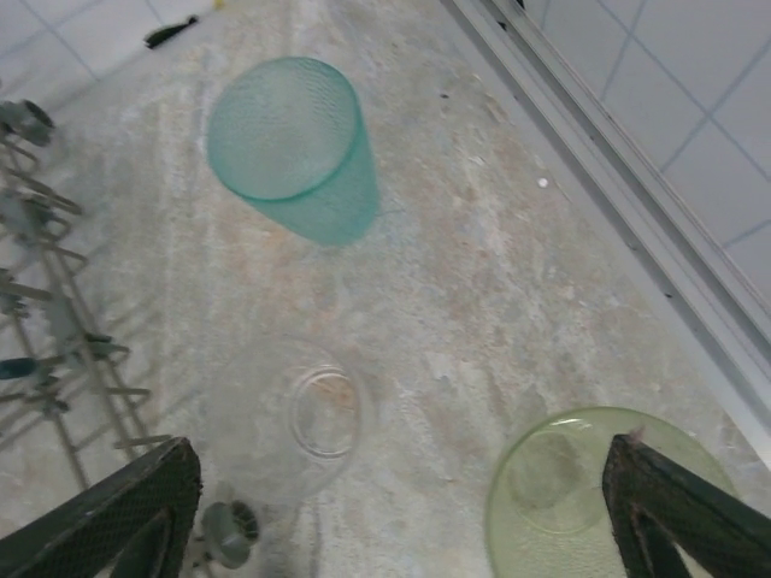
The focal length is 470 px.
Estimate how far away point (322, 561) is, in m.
0.26
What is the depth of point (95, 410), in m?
0.31
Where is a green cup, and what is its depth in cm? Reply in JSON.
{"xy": [578, 500], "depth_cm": 25.0}
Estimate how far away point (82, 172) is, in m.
0.36
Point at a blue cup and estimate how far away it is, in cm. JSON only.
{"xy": [293, 151], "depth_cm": 28.9}
